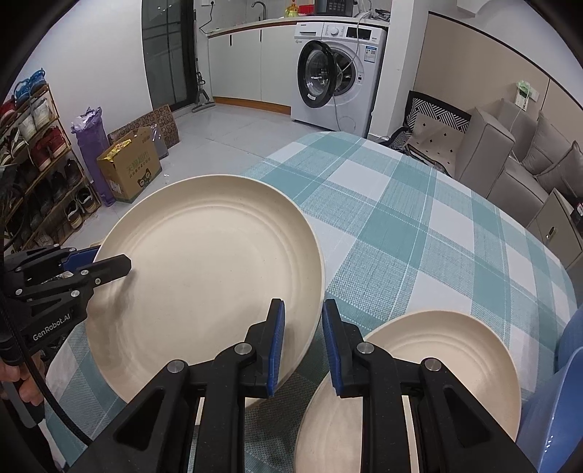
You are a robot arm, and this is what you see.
> How far away does the spot at pixel (195,307) sit from the point where this was shot? Give it in m. Roughly is fine. Tell me briefly.
Approximately 0.15 meters.
> 0.2 meters — is the spot at pixel (379,227) closer than that to the camera? Write 1 for yes and 0 for no.
0
> Which object lies further away from the lens, the spot at pixel (278,219) or the spot at pixel (421,243)? Tell me briefly.
the spot at pixel (421,243)
